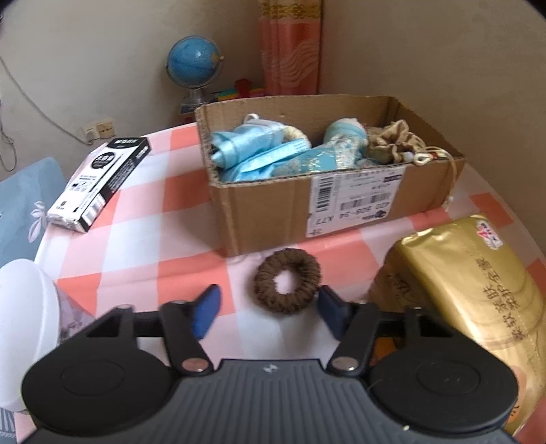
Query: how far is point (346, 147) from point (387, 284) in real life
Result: approx. 114 mm
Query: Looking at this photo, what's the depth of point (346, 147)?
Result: approx. 192 mm
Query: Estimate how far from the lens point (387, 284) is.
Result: approx. 135 mm
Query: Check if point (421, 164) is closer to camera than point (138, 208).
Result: yes
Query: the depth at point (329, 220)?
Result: approx. 179 mm
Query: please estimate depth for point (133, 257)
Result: approx. 190 mm
